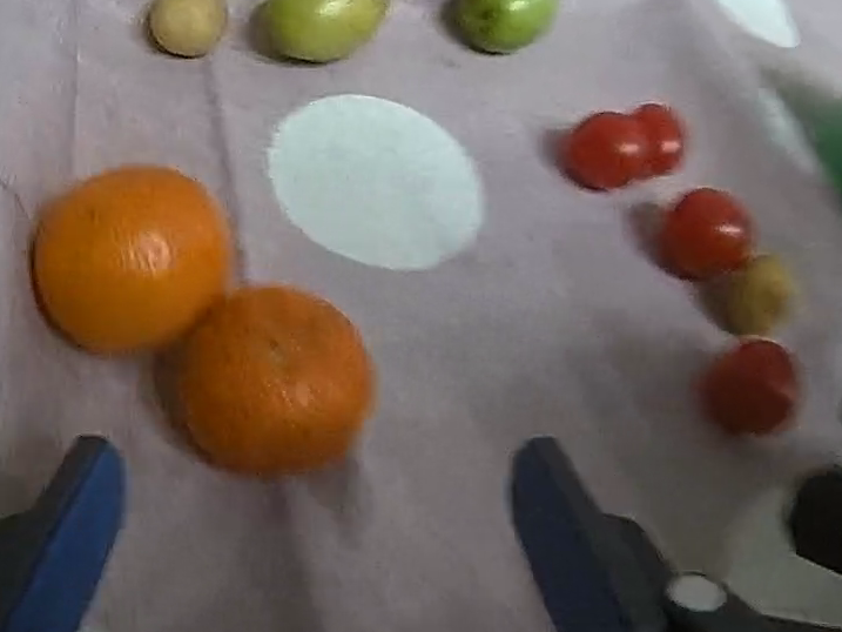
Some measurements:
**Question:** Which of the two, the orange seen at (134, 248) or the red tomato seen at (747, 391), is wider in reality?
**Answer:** orange

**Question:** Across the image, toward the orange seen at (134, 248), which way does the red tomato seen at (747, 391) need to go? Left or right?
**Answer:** left

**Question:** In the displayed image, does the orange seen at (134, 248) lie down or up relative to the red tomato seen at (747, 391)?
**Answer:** up

